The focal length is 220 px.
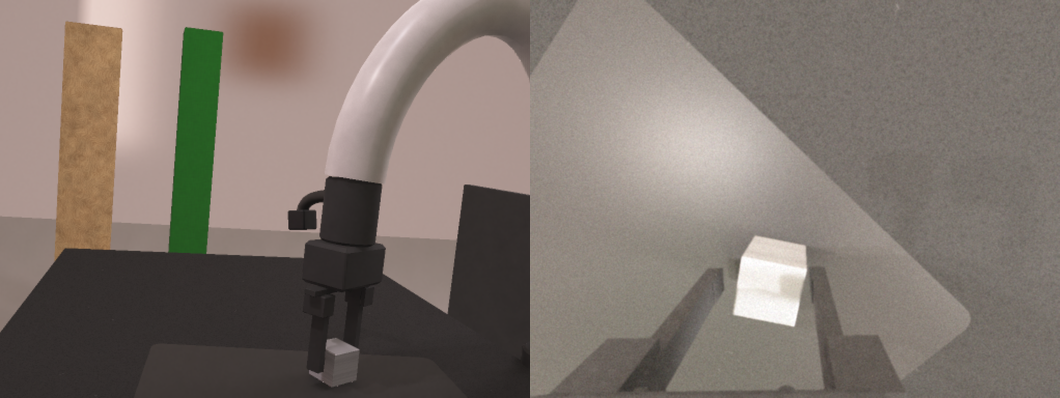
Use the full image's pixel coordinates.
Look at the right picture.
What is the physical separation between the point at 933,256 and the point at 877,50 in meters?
0.142

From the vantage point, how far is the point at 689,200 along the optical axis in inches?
5.98

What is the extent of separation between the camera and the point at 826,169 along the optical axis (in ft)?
0.478

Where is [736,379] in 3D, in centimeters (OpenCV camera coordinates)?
(-4.8, 14.7, 17.7)

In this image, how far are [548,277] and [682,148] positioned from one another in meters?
0.149

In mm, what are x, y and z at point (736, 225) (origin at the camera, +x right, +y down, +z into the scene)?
(-42, 19, 154)

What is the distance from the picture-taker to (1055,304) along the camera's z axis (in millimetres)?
157

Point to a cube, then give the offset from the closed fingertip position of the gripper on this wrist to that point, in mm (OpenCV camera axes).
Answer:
(771, 280), offset (5, -6, -20)

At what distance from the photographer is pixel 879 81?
0.444ft

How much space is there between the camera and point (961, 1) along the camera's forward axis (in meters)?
0.127

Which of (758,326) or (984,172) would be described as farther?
(758,326)

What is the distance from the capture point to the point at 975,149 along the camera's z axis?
141mm

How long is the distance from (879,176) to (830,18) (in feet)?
0.333

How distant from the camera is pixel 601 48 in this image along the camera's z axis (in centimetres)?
13.7

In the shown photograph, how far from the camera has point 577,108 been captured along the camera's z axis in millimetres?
144

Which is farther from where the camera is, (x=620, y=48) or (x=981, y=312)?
(x=981, y=312)

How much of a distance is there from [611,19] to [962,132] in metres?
0.232
